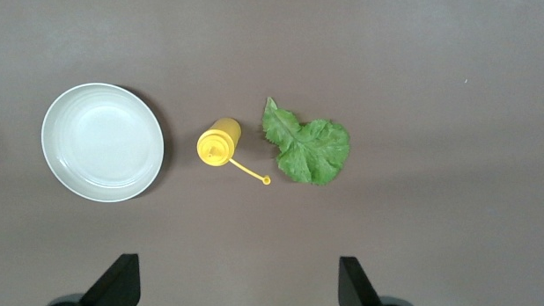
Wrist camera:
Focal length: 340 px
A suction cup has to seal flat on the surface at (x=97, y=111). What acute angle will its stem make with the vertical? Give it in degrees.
around 4 degrees
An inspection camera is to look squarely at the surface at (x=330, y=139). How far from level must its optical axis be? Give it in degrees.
around 83 degrees
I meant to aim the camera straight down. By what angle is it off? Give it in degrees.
around 14 degrees
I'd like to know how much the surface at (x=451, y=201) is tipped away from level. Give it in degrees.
around 0 degrees
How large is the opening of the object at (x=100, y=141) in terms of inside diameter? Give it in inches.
around 7.3 in
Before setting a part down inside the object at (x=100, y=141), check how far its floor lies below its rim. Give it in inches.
around 0.8 in
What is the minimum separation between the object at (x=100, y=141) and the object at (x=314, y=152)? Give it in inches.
around 6.4 in
